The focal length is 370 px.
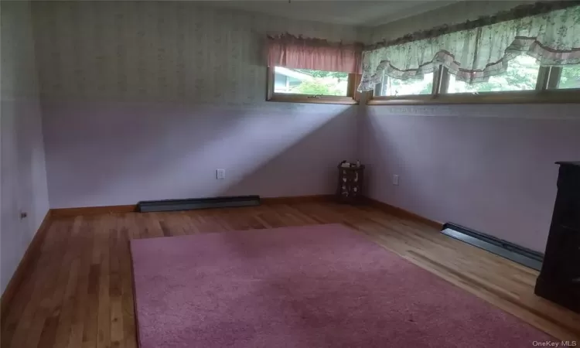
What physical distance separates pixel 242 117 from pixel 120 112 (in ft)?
4.00

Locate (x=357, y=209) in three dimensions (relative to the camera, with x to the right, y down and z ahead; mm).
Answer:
(765, 406, 4199)

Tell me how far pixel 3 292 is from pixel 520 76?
11.9 ft

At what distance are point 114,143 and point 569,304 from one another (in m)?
3.77

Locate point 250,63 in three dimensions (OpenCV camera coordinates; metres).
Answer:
(-0.43, -1.19, 4.02)

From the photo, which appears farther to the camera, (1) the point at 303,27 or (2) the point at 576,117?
(1) the point at 303,27

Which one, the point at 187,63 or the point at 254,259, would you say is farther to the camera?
the point at 187,63

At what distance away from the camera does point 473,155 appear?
125 inches

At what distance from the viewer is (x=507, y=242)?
116 inches

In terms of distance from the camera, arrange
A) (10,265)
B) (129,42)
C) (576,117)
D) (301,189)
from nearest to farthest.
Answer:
(10,265) → (576,117) → (129,42) → (301,189)

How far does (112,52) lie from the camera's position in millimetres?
3502

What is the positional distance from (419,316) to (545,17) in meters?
2.16

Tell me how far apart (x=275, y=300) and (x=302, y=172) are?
2.53 metres

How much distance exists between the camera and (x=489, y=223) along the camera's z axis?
3094 mm

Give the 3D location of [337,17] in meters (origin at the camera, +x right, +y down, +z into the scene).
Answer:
(0.51, -1.69, 4.00)

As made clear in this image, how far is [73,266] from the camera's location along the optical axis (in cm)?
246

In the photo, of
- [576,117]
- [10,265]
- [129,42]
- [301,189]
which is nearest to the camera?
[10,265]

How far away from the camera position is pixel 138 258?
101 inches

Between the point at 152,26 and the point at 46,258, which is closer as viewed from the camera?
the point at 46,258

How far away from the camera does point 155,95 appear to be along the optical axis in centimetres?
371

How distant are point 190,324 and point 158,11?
119 inches

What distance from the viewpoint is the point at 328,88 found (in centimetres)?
445

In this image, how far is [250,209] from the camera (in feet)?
13.4
